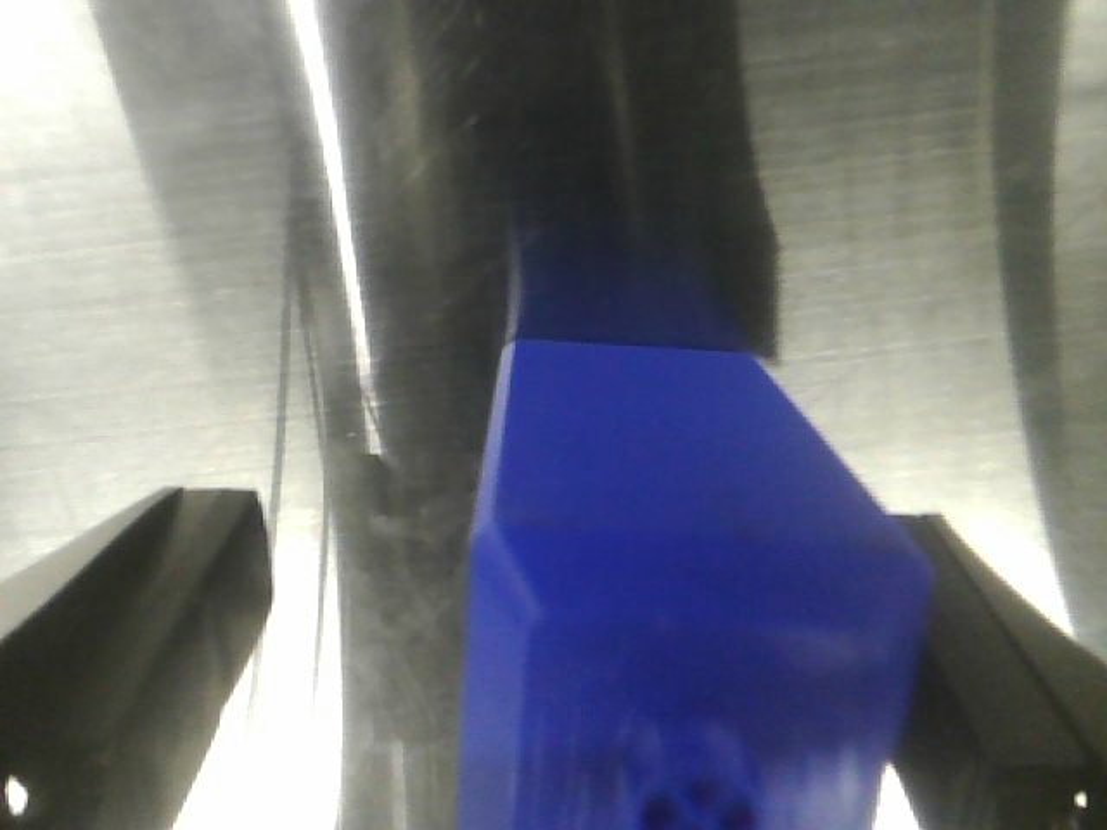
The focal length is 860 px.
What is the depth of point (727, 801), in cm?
7.6
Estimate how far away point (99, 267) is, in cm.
14.4
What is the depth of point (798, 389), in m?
0.153
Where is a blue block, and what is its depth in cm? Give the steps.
Position in the image: (697, 604)
Edges: (471, 583), (924, 607)
Size in the image = √((924 − 471)² + (607 − 583)²) = 454 px
True size ≈ 4.2 cm
Distance = focal length × true size / size in the image = 860 × 4.2 / 454 = 8.0 cm
